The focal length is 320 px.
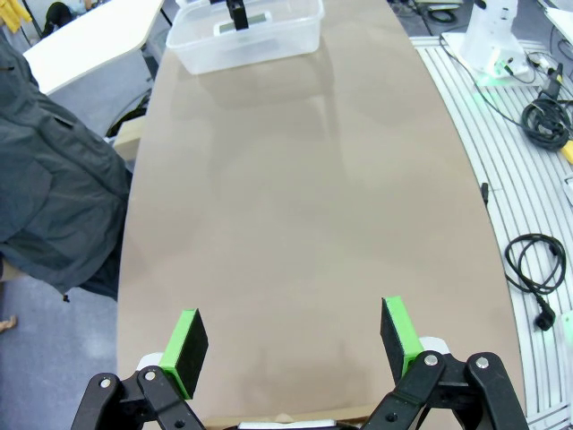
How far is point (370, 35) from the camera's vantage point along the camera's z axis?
636mm

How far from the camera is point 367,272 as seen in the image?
0.436 meters

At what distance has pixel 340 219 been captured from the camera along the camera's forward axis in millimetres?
474

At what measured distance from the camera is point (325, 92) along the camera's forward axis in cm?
57.8

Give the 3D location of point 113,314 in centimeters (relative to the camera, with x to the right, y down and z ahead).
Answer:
(-88.2, 47.2, 141.8)

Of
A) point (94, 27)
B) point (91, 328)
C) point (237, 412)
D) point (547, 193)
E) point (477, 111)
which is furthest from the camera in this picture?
point (91, 328)

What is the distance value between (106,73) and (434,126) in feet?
9.502

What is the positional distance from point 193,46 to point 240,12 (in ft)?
0.375

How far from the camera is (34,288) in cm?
155.2

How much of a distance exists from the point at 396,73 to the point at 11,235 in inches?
31.64

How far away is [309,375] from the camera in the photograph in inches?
15.40

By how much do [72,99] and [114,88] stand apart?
533mm

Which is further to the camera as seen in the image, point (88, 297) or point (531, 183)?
point (88, 297)

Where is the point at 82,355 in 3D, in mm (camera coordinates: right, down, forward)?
(-1075, 700, 1350)

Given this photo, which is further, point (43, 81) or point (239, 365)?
point (43, 81)

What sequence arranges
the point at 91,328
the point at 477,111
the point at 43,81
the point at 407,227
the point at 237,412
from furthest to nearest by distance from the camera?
the point at 91,328
the point at 43,81
the point at 477,111
the point at 407,227
the point at 237,412

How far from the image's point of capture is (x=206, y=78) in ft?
2.127

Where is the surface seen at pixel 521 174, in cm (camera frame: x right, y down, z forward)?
(52.0, -10.4, 59.6)

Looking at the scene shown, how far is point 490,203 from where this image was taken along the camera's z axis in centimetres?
58.1

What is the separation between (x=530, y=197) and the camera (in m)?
0.571

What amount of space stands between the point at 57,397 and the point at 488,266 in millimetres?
1995

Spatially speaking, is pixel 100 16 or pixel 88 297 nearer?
pixel 100 16

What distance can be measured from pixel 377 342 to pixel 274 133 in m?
0.376
